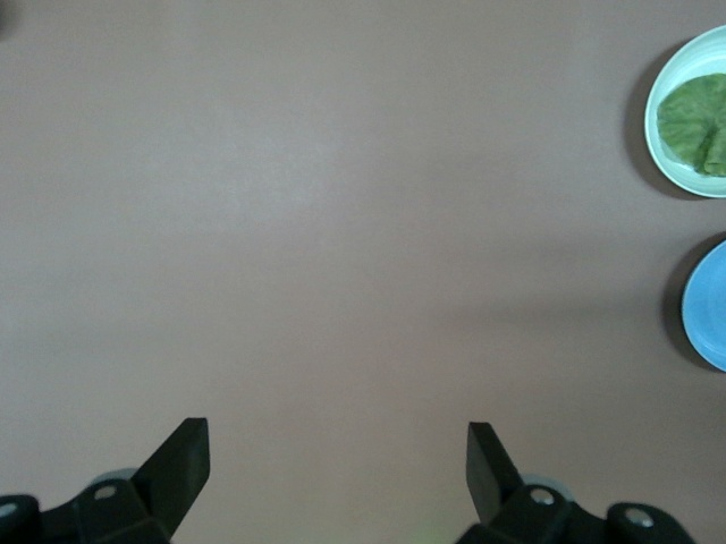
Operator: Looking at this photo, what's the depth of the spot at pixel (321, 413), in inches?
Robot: 25.4
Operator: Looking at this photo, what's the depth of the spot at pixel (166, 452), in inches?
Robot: 4.9
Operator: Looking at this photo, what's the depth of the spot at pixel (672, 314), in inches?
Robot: 23.0
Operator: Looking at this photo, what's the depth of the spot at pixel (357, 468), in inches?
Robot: 25.8
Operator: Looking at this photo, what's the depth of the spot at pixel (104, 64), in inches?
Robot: 23.2
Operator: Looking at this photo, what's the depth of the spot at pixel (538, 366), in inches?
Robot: 24.0
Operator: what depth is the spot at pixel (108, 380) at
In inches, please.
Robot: 26.2
